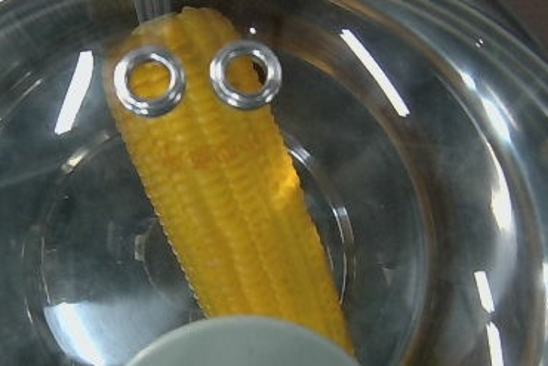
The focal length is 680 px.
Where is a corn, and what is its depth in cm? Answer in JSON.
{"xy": [214, 166], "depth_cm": 22.1}
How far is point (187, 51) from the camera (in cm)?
21.6
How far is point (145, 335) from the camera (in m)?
0.29
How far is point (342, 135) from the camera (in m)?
0.26
